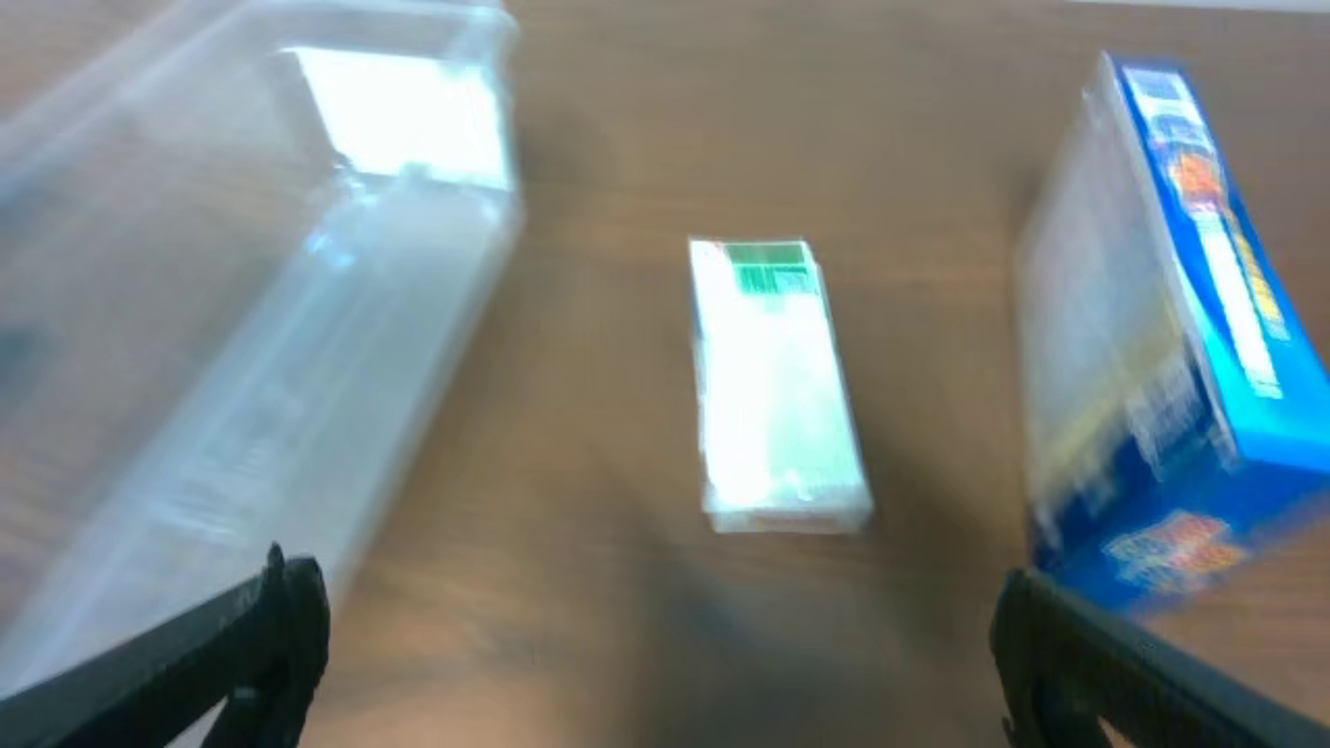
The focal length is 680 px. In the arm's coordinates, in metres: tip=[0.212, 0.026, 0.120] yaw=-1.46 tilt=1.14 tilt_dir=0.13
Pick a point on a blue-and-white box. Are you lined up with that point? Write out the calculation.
Blue-and-white box: pixel (1175, 375)
Going straight down, the gripper lands: below the picture
Offset right in the picture ≈ 0.131 m
Offset up in the picture ≈ 0.078 m
Picture right, in the arm's axes = (cos(yaw), sin(yaw)) = (cos(-1.46), sin(-1.46)) = (0.111, -0.994)
Picture up, in the arm's axes = (-sin(yaw), cos(yaw)) = (0.994, 0.111)
Move = offset right × picture right + offset up × picture up = 0.131 × (0.111, -0.994) + 0.078 × (0.994, 0.111) = (0.092, -0.122) m
Target = tip + move = (0.212, 0.026) + (0.092, -0.122) = (0.304, -0.096) m
Distance to move = √(0.092² + (-0.122)²) = 0.153 m
Lined up (within 0.02 m)? 0.153 ≥ 0.02, so no
